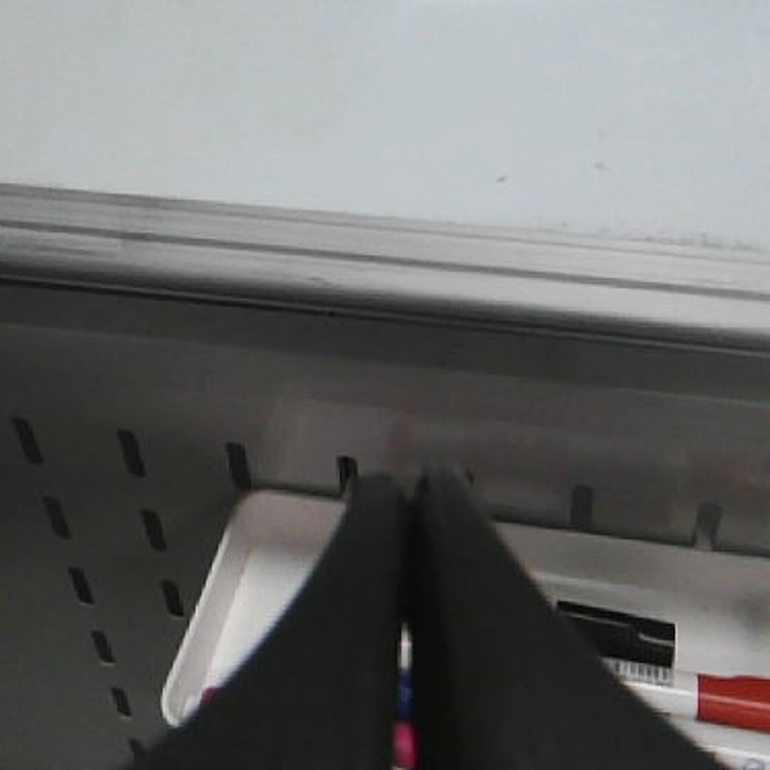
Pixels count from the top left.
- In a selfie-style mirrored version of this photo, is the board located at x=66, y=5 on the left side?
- no
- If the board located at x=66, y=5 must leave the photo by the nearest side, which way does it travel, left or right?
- left
